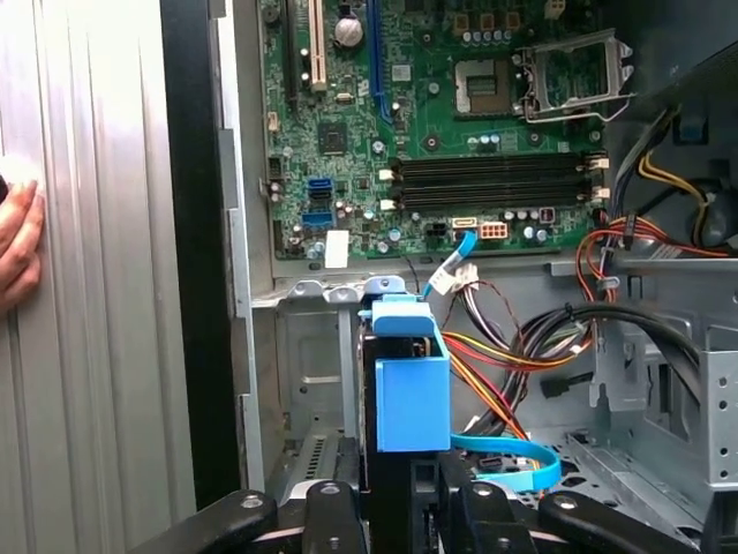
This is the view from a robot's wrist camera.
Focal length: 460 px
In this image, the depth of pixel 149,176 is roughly 14 in.
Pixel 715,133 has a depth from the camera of 13 in.
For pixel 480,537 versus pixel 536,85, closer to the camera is pixel 480,537.
